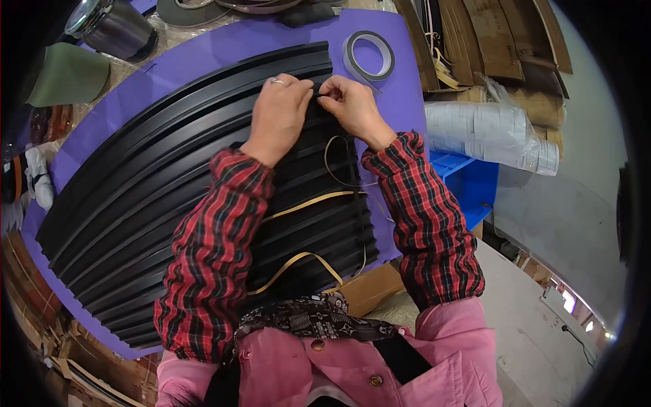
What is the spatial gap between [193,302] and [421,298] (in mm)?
266

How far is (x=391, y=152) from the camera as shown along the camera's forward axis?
0.739 ft

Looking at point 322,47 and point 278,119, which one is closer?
point 278,119

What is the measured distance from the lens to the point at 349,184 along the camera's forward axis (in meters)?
0.350

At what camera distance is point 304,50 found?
0.234m

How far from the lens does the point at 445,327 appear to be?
168 millimetres

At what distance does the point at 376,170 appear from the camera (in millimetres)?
253

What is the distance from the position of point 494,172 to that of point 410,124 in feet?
4.656

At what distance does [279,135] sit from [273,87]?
6.3 centimetres

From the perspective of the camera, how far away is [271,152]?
0.701ft

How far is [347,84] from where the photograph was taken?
8.96 inches

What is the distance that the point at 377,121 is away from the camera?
236 mm

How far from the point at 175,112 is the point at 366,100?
260mm

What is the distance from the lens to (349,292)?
118.5cm

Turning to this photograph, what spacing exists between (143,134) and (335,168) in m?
0.306

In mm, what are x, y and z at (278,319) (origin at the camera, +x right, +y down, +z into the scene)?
(-50, 145, 260)

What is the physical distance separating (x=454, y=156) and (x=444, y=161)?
94mm

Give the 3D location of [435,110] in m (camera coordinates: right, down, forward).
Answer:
(0.613, -0.526, 0.831)

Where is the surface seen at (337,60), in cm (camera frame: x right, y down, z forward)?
(3.8, -25.3, 27.3)
